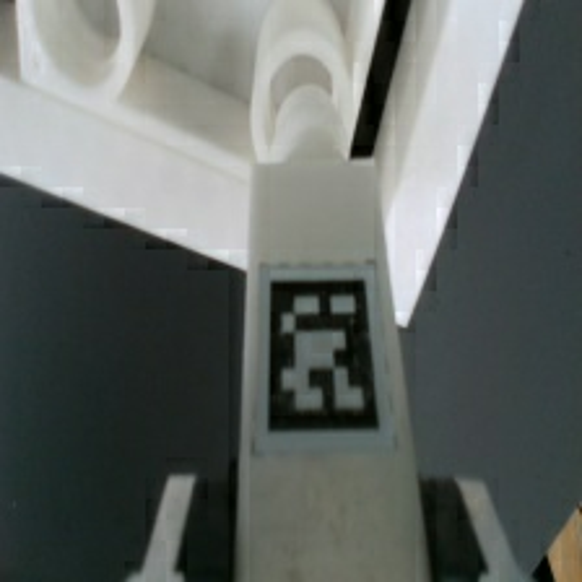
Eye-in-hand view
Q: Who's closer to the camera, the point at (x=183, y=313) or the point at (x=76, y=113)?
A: The point at (x=76, y=113)
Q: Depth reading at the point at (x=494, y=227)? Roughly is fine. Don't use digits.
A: Eighteen centimetres
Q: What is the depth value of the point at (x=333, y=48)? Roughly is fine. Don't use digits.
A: Twelve centimetres
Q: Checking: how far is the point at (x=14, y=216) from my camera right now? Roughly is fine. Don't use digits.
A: Seventeen centimetres
